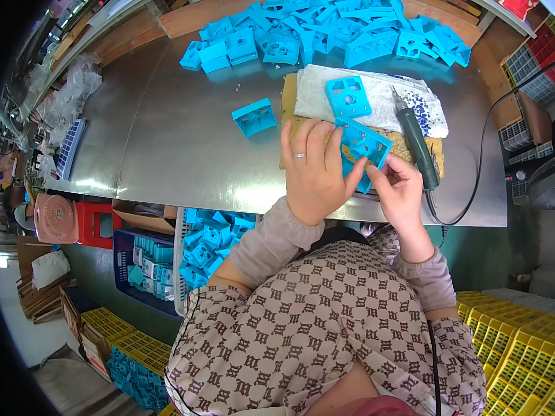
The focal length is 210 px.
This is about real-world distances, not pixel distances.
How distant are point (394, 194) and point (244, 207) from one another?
318 millimetres

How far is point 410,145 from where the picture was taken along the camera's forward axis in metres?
0.378

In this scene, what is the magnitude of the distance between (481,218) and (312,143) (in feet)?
1.662

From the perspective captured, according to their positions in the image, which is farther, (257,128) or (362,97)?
(257,128)

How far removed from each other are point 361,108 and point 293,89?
164 mm

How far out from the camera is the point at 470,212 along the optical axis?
14.30 inches

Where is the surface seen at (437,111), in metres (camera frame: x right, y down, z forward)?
(0.377, -0.237, 0.367)

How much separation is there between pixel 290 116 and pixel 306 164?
0.235 meters

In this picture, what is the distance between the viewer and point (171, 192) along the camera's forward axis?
504mm

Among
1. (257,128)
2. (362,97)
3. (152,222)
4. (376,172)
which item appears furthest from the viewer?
(152,222)

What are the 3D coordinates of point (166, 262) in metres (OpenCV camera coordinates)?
(-0.698, 0.333, 1.160)

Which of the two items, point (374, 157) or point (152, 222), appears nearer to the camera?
point (374, 157)

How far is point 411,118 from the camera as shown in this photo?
0.364m

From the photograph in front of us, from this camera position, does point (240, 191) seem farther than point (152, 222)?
No

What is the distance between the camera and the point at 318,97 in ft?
1.382

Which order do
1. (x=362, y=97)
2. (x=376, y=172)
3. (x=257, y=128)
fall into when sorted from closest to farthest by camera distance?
(x=376, y=172) < (x=362, y=97) < (x=257, y=128)

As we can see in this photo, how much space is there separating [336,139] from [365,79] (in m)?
0.296

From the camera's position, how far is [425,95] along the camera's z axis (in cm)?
37.6

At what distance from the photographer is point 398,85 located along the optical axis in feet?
1.270

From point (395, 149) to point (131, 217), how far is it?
1.537 metres

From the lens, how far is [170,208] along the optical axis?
0.942 meters

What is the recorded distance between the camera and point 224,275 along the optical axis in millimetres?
357

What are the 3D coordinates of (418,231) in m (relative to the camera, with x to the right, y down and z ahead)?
(0.200, 0.037, 0.257)
